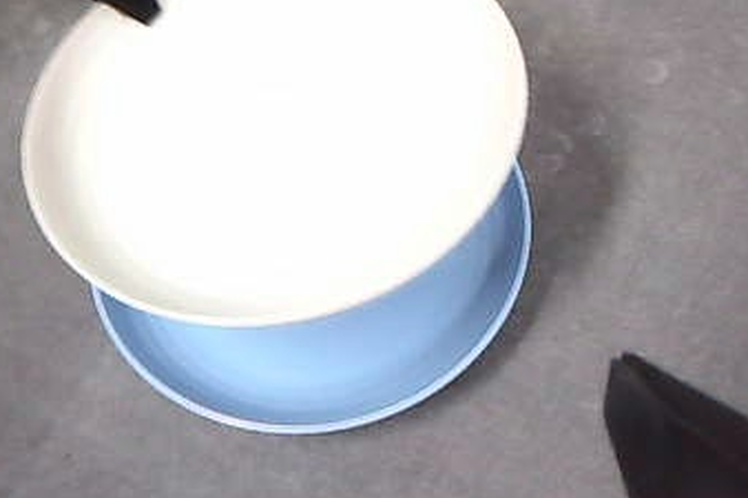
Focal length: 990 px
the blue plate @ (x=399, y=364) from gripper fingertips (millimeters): 312
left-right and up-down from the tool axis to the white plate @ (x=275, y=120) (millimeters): right 15; down 67
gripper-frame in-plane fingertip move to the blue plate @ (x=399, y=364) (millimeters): right 67; down 165
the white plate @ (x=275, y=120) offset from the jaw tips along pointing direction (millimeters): 287
